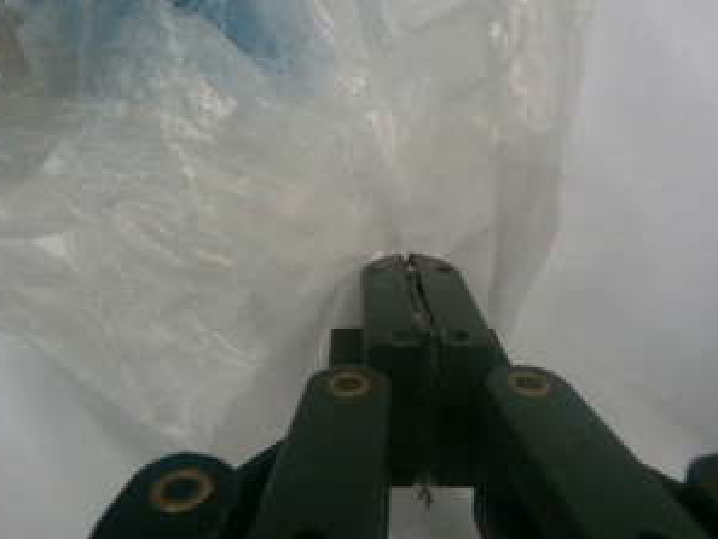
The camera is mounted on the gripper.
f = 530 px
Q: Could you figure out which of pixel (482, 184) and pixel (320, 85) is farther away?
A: pixel (320, 85)
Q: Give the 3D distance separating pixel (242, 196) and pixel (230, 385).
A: 5.5 centimeters
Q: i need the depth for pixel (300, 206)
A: 14.9 centimeters
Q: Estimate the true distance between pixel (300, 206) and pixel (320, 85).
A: 4.0 centimeters
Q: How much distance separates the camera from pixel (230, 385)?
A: 12.9 centimeters
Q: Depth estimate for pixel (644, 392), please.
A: 12.4 centimeters
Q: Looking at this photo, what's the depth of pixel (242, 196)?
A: 15.3 centimeters
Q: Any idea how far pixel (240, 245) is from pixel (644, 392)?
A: 10.9 centimeters
